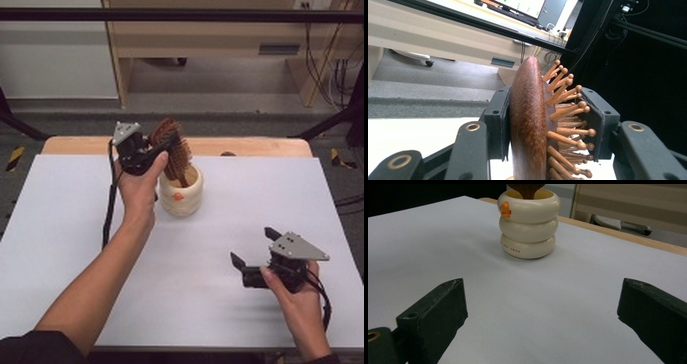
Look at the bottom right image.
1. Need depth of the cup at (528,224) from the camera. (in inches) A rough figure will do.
10 inches
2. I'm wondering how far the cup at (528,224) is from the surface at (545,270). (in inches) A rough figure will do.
3 inches
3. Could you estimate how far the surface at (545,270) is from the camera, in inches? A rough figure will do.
11 inches
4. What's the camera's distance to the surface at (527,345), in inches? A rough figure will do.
7 inches
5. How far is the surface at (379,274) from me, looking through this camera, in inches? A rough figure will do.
10 inches
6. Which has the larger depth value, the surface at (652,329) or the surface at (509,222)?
the surface at (509,222)
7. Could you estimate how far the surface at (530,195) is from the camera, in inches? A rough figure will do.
10 inches
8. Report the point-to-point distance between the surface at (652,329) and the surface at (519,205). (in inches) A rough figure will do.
8 inches
